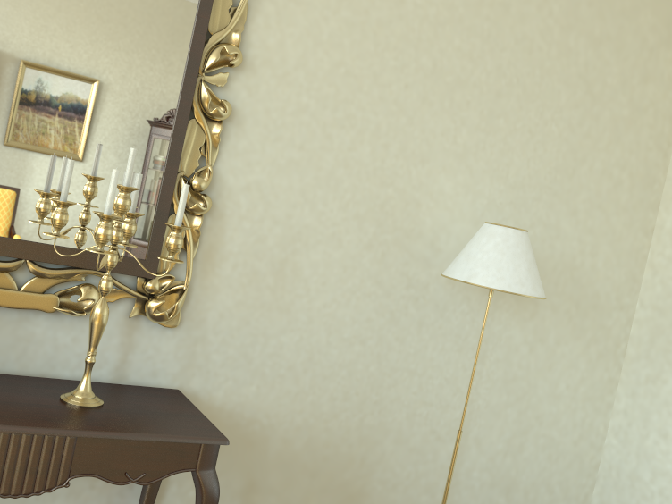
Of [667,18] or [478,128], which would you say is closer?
[478,128]

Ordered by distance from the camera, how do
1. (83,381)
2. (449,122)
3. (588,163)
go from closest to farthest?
1. (83,381)
2. (449,122)
3. (588,163)

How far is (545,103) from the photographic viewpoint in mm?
3337

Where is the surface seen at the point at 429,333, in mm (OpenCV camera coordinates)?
(374, 328, 3226)

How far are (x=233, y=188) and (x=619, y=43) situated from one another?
6.18 feet

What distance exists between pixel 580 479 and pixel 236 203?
7.14 ft

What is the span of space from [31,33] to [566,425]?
2780mm

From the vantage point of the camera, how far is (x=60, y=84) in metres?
2.35

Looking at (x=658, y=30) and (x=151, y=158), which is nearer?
(x=151, y=158)

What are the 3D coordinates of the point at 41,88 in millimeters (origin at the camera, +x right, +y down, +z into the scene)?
(-885, -490, 2327)

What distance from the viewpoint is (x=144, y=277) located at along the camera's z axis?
2.56m

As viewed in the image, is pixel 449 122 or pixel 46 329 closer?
pixel 46 329

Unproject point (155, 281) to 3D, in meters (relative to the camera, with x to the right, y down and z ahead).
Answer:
(-0.59, 0.10, 2.58)

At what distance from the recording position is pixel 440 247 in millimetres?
3186

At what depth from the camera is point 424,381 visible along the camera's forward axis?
3250mm

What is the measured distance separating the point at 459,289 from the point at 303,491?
1.01 m

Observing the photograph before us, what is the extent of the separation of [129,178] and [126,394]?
27.5 inches

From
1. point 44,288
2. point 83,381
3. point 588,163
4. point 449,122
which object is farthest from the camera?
point 588,163

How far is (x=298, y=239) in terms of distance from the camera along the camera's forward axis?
113 inches

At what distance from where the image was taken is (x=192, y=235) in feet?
8.72

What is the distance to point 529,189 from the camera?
3.37 m

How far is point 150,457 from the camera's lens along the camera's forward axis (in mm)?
2167

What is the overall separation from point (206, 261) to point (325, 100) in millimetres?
720
